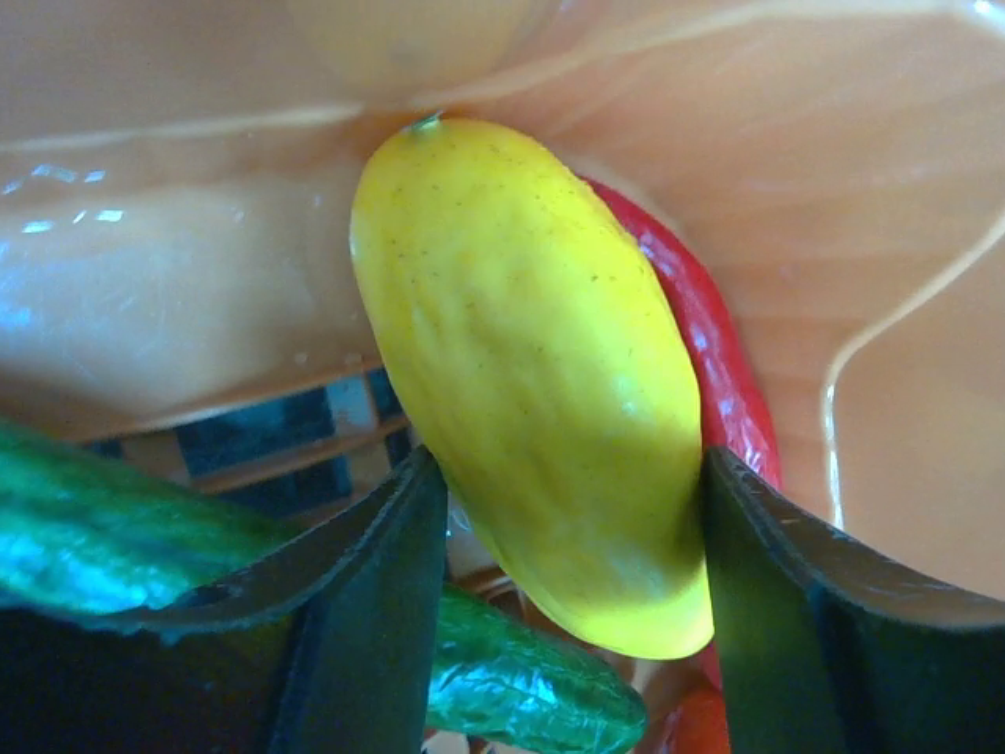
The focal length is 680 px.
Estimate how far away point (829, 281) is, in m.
0.15
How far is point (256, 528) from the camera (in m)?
0.13
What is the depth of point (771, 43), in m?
0.10
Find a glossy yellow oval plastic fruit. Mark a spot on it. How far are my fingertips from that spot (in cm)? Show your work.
Where the fingertips would meet: pixel (576, 464), depth ≈ 14.9 cm
Glossy yellow oval plastic fruit: pixel (522, 346), depth ≈ 11.5 cm
Ahead = object depth - fingertip depth = 11.5 - 14.9 = -3.4 cm
Right of the fingertips ≈ -0.9 cm
Down from the fingertips ≈ -2.4 cm
Straight-line distance = sqrt(ahead^2 + right^2 + down^2) = sqrt((-3.4)^2 + (-0.9)^2 + (-2.4)^2) = 4.3 cm
